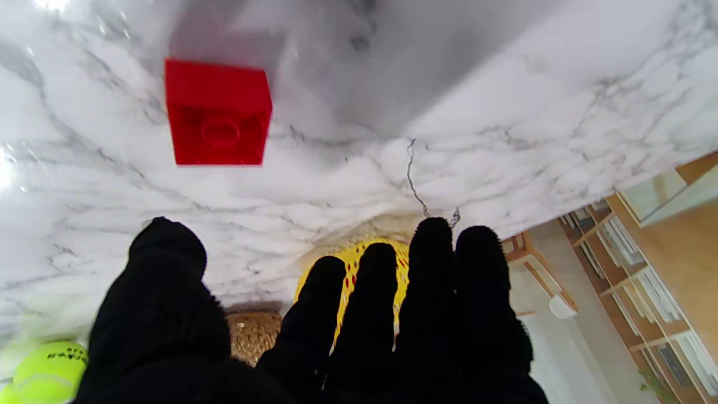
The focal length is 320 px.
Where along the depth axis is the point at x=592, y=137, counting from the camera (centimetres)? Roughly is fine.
25cm, roughly.
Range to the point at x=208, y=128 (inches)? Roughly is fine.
4in from the camera.
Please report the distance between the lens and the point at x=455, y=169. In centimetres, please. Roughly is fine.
That's 23cm.
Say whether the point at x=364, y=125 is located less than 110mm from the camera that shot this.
Nope.
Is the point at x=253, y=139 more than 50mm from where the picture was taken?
Yep.
